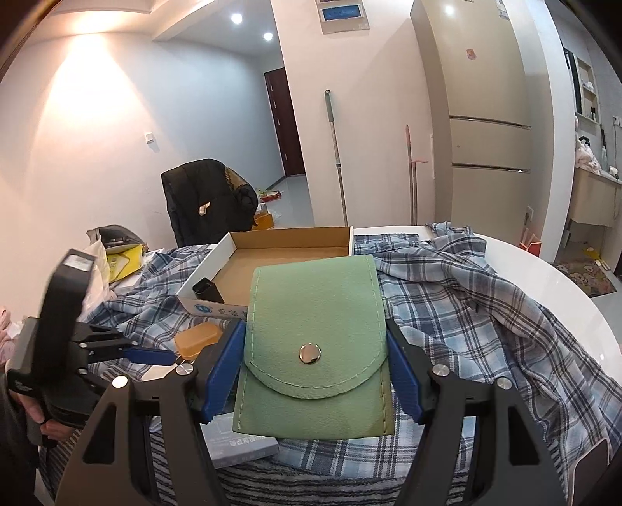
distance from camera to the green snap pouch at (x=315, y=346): 4.0 inches
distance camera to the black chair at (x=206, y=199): 56.0 inches
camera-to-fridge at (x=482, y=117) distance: 30.6 inches
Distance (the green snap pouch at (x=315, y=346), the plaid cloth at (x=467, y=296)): 10.1 inches
